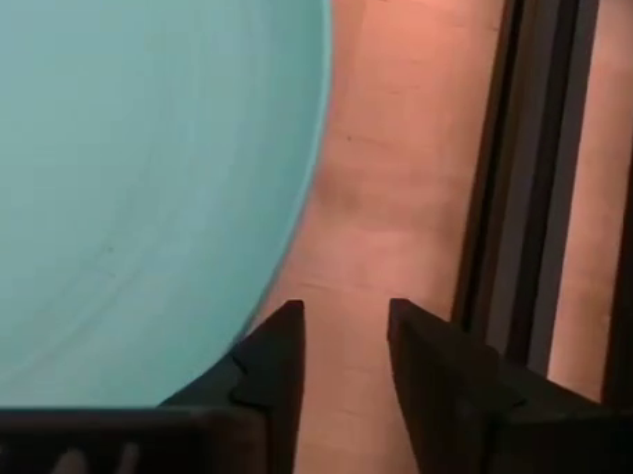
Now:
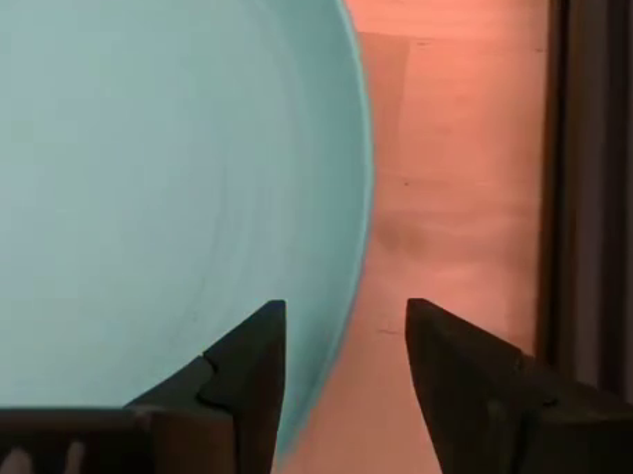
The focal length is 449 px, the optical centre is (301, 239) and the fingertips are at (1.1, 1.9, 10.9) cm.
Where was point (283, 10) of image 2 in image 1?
out of view
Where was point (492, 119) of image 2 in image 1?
[440, 89]
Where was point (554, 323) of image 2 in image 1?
[473, 295]
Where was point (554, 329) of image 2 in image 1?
[470, 304]
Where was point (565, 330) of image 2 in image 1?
[483, 302]
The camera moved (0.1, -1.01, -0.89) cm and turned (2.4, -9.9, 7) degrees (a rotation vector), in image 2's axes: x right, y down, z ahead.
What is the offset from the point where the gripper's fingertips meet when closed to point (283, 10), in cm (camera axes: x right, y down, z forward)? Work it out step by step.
Match in image 1: out of view, so can't triangulate
Estimated depth ≈ 14.7 cm
Right of the camera = (x - centre x) * depth / focal length = (283 - 301) * 14.7 / 449 = -0.6 cm
Down from the camera = (y - centre y) * depth / focal length = (10 - 239) * 14.7 / 449 = -7.5 cm
From the fingertips = (right, down, depth) - fingertips = (-0.6, -7.5, 14.7) - (1.1, 1.9, 10.9) = (-1.7, -9.4, 3.8) cm
Between the fingers? no
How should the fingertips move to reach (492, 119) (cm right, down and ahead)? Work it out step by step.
Match in image 1: (440, 89)
Lens distortion: small
Without the rotation = (440, 89) rotated by (-2.4, 9.9, -7) degrees = (508, 79)
Parallax in y = 79 - 119 = -40 px
Pixels from centre = 79 - 239 = -160 px
Depth = (focal length * move down - pixels from centre * move ahead) / parallax = (449 * (-1.01) - (-160) * (-0.89)) / (-40) = (-453.49 - 142.4) / (-40) = -595.89 / (-40) = 14.9 cm
Right of the camera = (x - centre x) * depth / focal length = (492 - 301) * 14.9 / 449 = 6.3 cm
Down from the camera = (y - centre y) * depth / focal length = (119 - 239) * 14.9 / 449 = -4.0 cm
From the fingertips = (right, down, depth) - fingertips = (6.3, -4.0, 14.9) - (1.1, 1.9, 10.9) = (5.2, -5.9, 4.0) cm
Between the fingers? no
